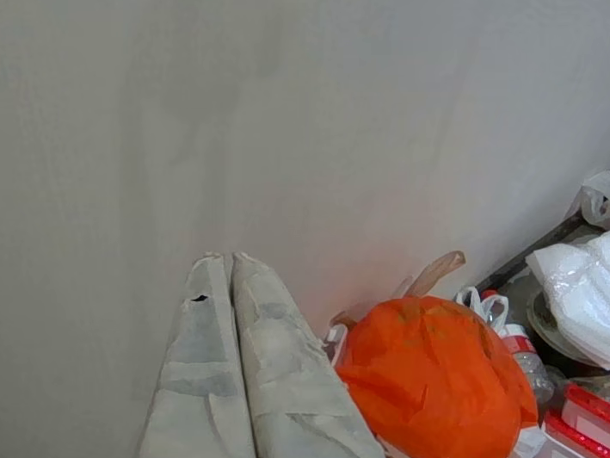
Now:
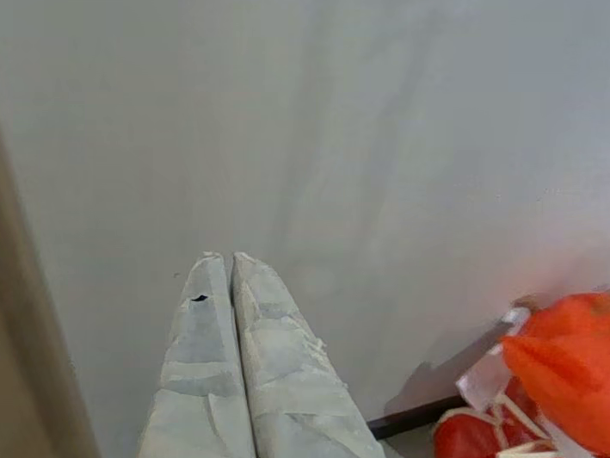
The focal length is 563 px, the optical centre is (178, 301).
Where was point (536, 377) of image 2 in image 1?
[365, 406]
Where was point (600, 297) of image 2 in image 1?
[403, 302]
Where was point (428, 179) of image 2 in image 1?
[198, 248]
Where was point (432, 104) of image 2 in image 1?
[173, 179]
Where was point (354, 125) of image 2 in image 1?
[89, 224]
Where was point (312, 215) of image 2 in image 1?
[80, 323]
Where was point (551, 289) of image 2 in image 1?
[361, 296]
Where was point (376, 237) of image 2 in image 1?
[164, 317]
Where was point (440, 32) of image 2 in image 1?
[151, 108]
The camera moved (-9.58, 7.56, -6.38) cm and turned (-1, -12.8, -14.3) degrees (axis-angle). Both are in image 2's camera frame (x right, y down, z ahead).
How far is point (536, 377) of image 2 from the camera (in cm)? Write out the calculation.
Match in image 1: (365, 406)
Lens distortion: small
Without the rotation = (365, 406) rotated by (1, 12.8, 14.3) degrees = (481, 470)
Parallax in y = 470 - 377 = 93 px
Pixels from centre = 470 - 301 = 169 px
Depth = (focal length * move down - pixels from centre * move ahead) / parallax = (563 * 7.56 - 169 * (-6.38)) / 93 = (4256.28 - (-1078.22)) / 93 = 5334.5 / 93 = 57.4 cm
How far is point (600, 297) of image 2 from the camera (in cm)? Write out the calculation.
Match in image 1: (403, 302)
Lens distortion: small
Without the rotation = (403, 302) rotated by (1, 12.8, 14.3) degrees = (557, 371)
Parallax in y = 371 - 297 = 74 px
Pixels from centre = 371 - 301 = 70 px
Depth = (focal length * move down - pixels from centre * move ahead) / parallax = (563 * 7.56 - 70 * (-6.38)) / 74 = (4256.28 - (-446.6)) / 74 = 4702.88 / 74 = 63.6 cm
